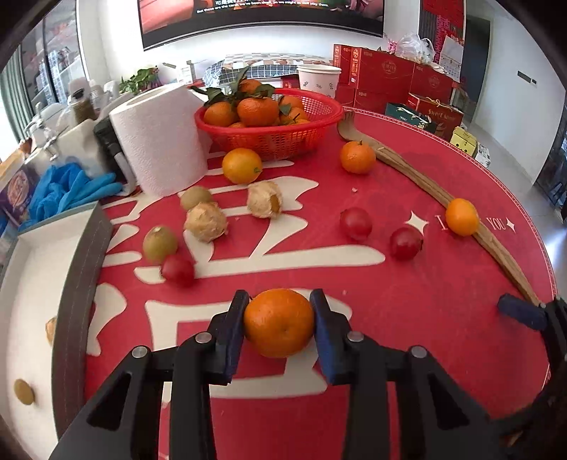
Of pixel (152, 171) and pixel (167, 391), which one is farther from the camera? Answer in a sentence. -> Pixel (152, 171) is more distant.
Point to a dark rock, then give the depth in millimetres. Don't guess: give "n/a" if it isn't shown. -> n/a
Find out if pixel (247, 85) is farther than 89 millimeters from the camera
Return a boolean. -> true
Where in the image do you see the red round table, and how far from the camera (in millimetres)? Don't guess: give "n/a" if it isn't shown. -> (407, 318), 118 millimeters
